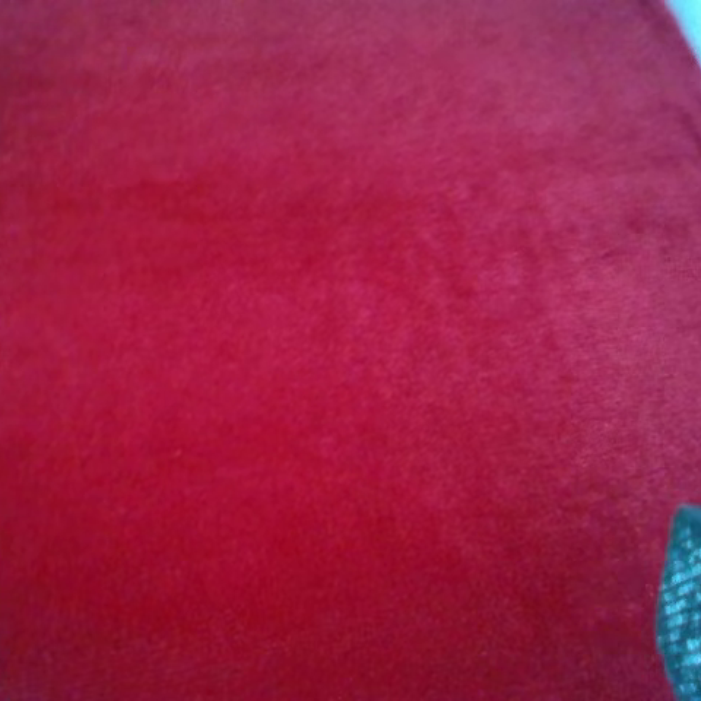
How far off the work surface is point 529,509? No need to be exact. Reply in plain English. Its height is 0 mm.
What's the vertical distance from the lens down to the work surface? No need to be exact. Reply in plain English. It's 379 mm up.
